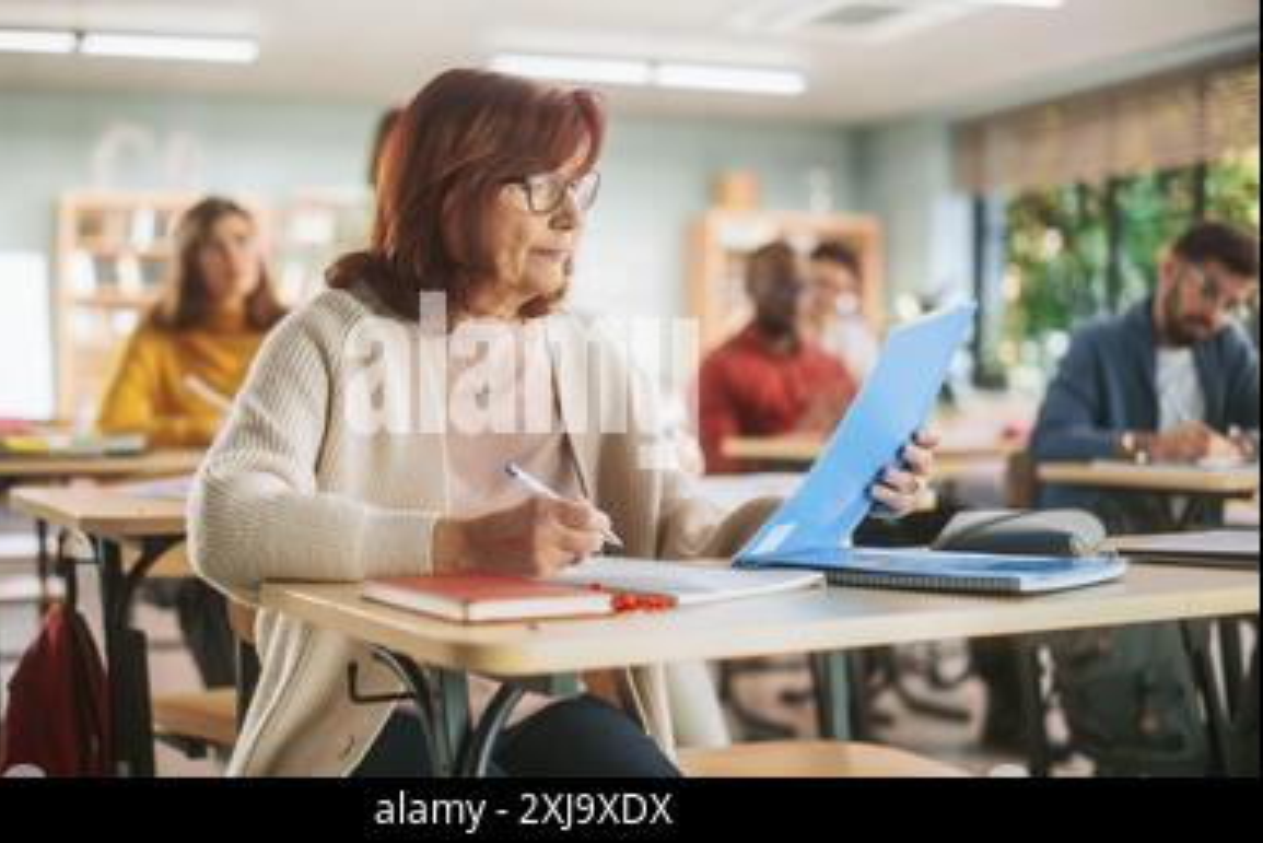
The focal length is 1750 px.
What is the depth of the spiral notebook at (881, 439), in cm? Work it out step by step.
Edges: (734, 559), (1124, 561)
Physical size ≈ 29.8 cm
Apparent size = √((1124 − 734)² + (561 − 559)²) = 390 px
Depth = focal length × physical size ÷ apparent size = 1750 × 29.8 ÷ 390 = 133.7 cm
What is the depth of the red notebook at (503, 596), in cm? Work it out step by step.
Edges: (363, 598), (613, 598)
Physical size ≈ 16.0 cm
Apparent size = 613 − 363 = 250 px
Depth = focal length × physical size ÷ apparent size = 1750 × 16.0 ÷ 250 = 112.0 cm
